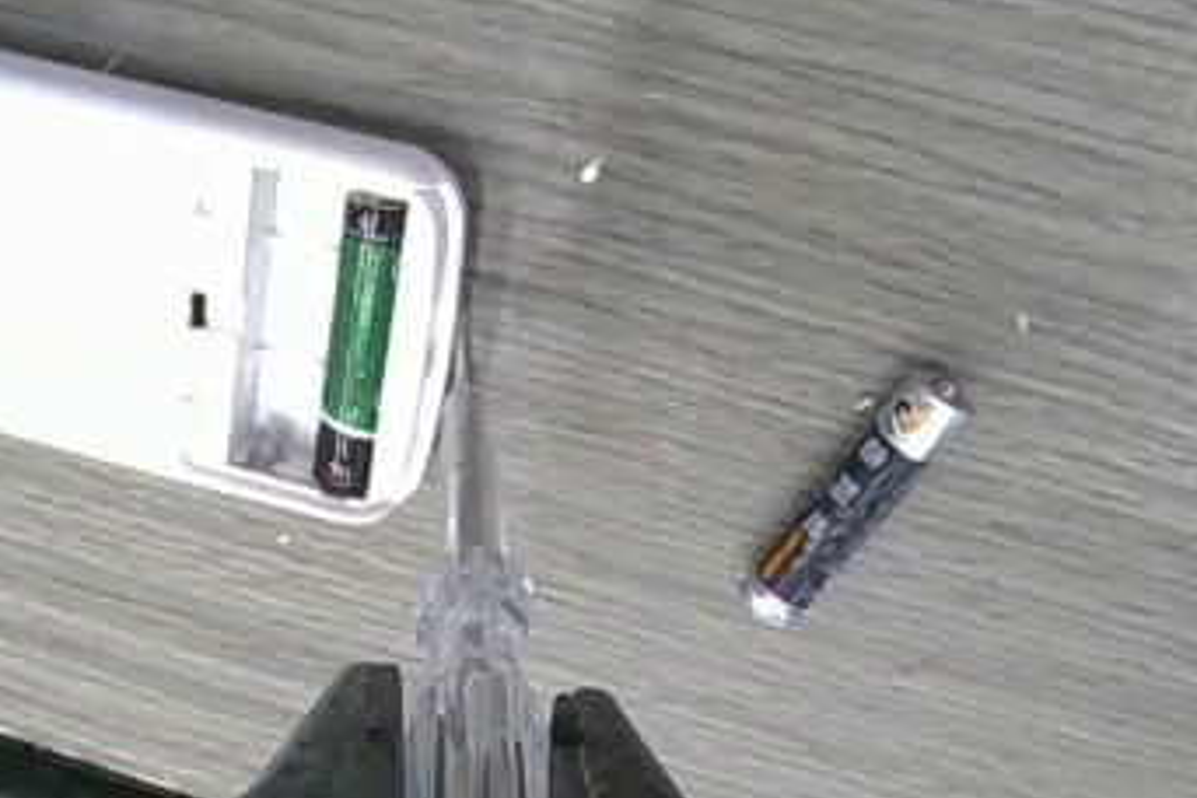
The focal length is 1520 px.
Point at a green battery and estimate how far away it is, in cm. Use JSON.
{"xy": [372, 246], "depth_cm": 20.4}
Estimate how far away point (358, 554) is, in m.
0.24
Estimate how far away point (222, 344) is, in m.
0.21
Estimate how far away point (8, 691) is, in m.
0.27
